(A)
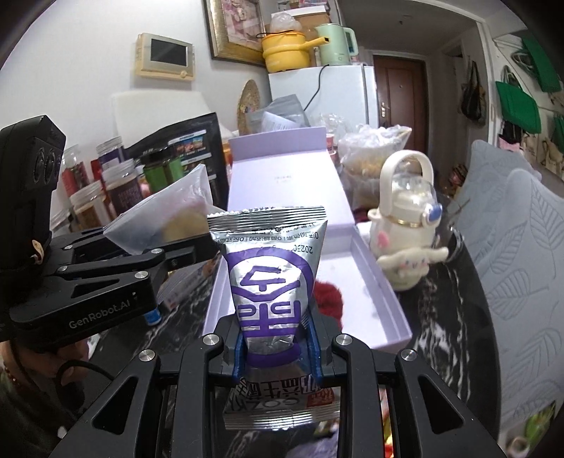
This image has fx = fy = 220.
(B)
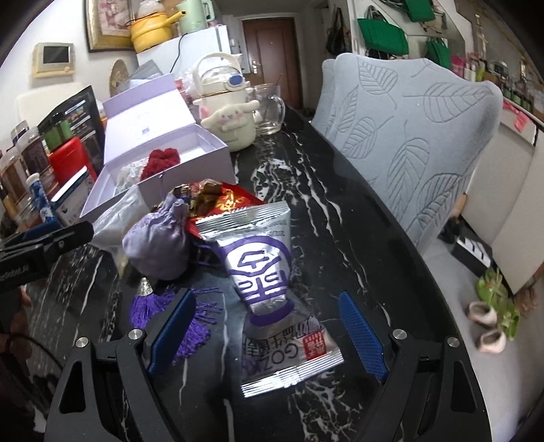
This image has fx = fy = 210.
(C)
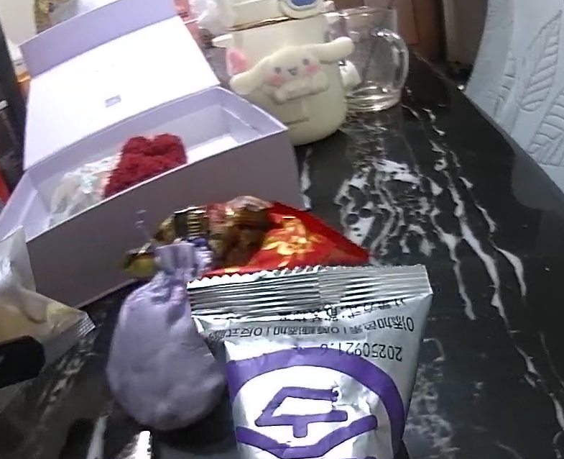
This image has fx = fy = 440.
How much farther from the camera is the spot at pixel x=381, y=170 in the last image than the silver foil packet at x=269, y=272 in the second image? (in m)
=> 0.213 m
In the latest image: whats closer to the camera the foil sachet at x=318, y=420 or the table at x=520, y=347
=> The foil sachet
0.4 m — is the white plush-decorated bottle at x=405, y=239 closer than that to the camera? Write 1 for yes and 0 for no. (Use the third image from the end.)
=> 1
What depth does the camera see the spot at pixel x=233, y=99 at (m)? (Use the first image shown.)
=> 0.765 m
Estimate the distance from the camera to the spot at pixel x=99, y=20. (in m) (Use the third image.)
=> 0.539 m
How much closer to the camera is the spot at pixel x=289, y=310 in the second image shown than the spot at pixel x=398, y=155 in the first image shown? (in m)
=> 0.108 m
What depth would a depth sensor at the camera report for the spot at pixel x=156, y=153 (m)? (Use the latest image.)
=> 0.314 m
